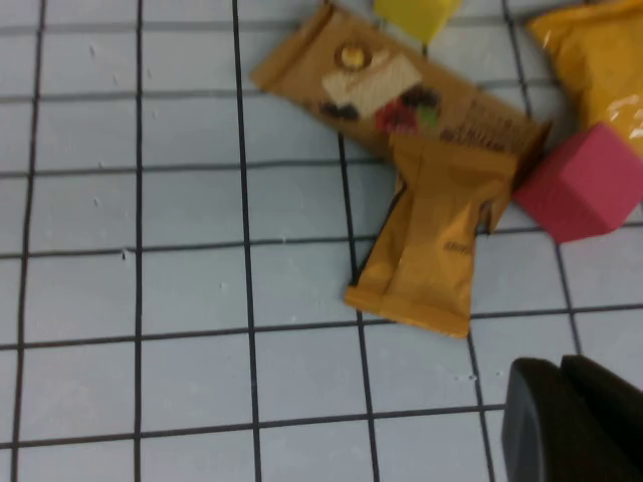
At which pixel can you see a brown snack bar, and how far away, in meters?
[402,95], 0.299 meters

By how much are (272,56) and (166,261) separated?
11.7cm

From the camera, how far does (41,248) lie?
27.5 centimetres

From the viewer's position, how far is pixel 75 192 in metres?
0.284

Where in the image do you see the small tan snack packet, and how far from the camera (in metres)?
(437,242), 0.260 metres

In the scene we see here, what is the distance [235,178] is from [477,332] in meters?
0.134

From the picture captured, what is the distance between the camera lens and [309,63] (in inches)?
11.93

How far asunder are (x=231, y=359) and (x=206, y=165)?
3.72 inches

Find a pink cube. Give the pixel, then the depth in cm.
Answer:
(588, 181), 26.1 cm

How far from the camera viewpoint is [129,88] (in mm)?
303

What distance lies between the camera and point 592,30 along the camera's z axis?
12.04 inches

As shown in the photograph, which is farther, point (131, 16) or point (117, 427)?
point (131, 16)

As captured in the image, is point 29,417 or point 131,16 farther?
point 131,16

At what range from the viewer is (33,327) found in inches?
10.42

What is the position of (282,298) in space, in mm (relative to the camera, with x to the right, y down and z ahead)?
(-16, 22, 275)

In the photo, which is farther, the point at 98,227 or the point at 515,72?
the point at 515,72

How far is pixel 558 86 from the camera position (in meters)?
0.320

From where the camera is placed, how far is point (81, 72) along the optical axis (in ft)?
0.998

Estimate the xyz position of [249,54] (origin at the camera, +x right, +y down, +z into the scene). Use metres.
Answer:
(-0.035, -0.101, 0.314)

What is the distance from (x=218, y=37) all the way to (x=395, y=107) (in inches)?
3.93
